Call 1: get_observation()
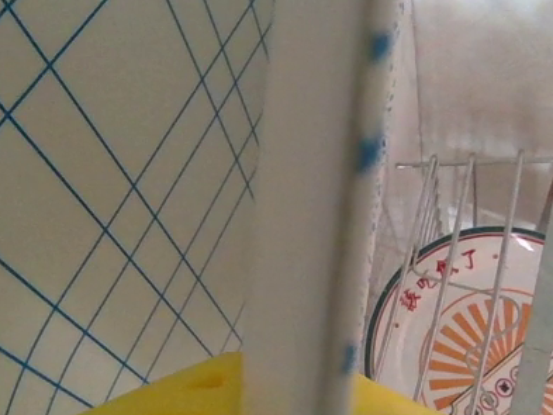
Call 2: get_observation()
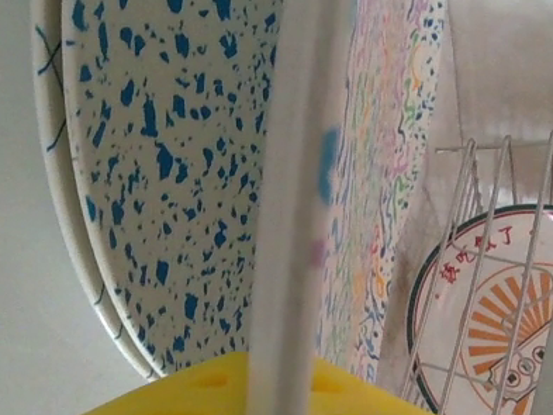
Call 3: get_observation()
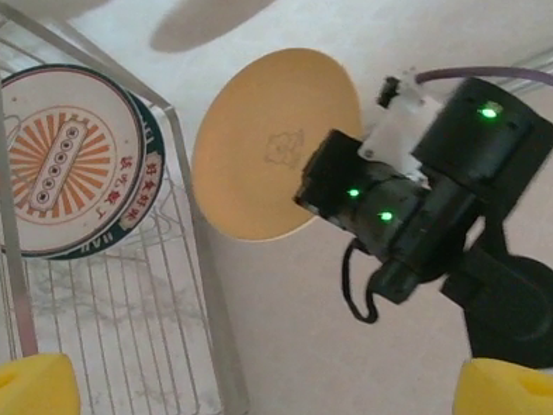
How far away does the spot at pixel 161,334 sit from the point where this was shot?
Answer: 718 millimeters
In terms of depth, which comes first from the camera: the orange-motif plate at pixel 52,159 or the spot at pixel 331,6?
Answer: the orange-motif plate at pixel 52,159
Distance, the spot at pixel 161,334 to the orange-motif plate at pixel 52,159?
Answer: 322 millimeters
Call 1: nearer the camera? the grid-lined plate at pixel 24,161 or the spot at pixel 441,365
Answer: the grid-lined plate at pixel 24,161
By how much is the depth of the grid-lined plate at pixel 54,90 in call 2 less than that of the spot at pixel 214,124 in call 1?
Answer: 61 millimeters
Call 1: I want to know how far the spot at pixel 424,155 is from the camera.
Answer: 446 millimeters
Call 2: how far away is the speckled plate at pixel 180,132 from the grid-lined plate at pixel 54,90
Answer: 40 millimeters
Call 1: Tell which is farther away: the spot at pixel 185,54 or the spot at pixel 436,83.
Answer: the spot at pixel 436,83
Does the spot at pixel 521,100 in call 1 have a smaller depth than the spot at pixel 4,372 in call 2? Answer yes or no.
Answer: no
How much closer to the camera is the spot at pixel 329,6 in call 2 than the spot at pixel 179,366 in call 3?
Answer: 677 millimeters
